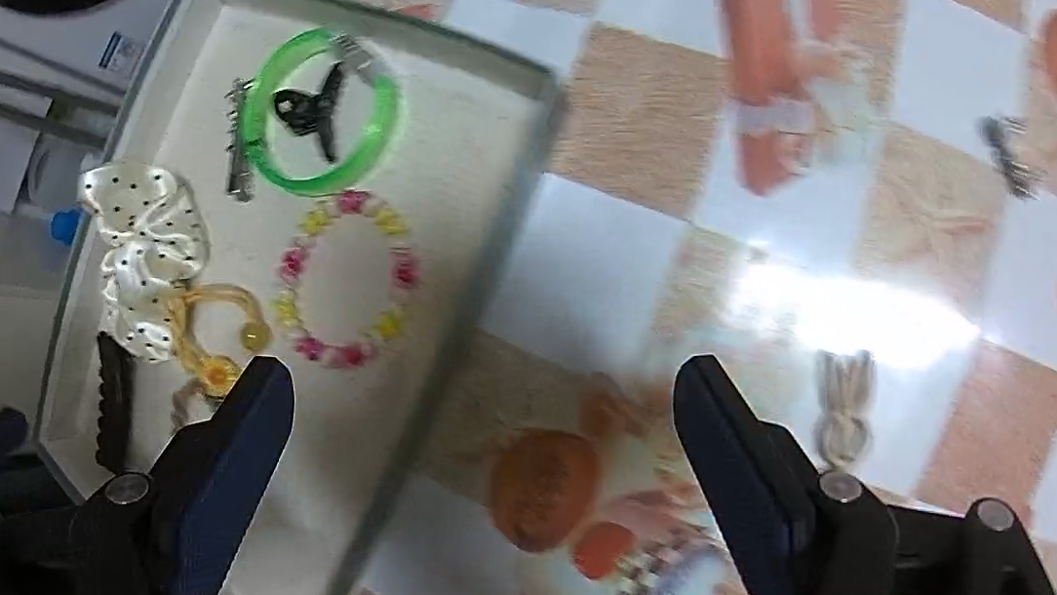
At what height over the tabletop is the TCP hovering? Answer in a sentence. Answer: The tips are 0.095 meters up.
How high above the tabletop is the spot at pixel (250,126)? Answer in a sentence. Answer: It's 0.016 meters up.
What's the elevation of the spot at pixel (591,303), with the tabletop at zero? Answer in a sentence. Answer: It's 0.000 meters up.
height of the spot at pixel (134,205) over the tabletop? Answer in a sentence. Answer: Its height is 0.040 meters.
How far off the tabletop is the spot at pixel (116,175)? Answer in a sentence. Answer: Its height is 0.052 meters.
